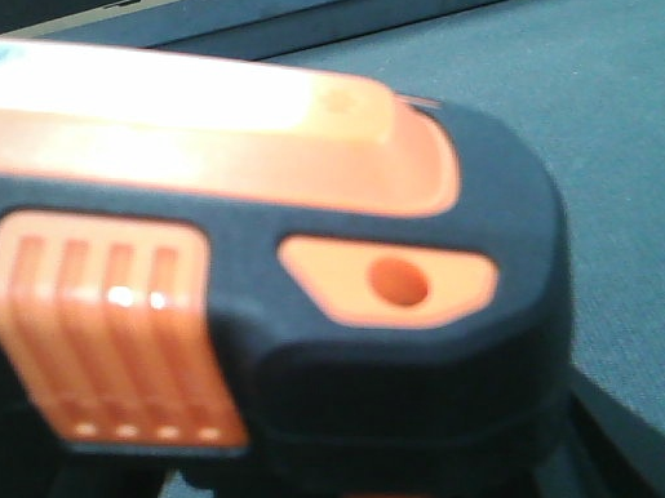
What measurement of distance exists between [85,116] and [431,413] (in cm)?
5.1

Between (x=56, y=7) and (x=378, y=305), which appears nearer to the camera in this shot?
(x=378, y=305)

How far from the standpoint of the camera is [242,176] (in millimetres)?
64

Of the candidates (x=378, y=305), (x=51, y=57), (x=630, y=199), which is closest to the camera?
(x=378, y=305)

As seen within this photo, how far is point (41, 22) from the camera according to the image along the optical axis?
68.4 cm

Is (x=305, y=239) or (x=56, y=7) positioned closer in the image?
(x=305, y=239)

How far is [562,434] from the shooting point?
0.245ft

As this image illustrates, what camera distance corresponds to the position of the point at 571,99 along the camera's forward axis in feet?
1.491

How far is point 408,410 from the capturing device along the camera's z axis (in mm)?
73

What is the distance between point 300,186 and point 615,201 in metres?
0.320

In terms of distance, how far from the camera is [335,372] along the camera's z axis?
0.071 metres

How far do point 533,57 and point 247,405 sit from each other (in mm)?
536

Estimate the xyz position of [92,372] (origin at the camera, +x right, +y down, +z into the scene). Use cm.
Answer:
(-2.2, 1.1, 5.9)

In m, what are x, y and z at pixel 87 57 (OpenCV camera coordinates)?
(-0.031, -0.024, 0.081)

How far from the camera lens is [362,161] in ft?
0.226

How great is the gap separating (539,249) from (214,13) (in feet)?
2.128

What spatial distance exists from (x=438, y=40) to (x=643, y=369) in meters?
0.447

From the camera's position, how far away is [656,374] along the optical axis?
25.1cm

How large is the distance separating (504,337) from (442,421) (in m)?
0.020

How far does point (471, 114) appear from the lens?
0.082 meters

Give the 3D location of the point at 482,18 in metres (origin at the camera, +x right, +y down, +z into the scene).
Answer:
(0.153, -0.236, 0.651)

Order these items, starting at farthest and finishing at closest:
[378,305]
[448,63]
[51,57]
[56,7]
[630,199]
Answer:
[56,7] → [448,63] → [630,199] → [51,57] → [378,305]

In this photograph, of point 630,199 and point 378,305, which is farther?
point 630,199
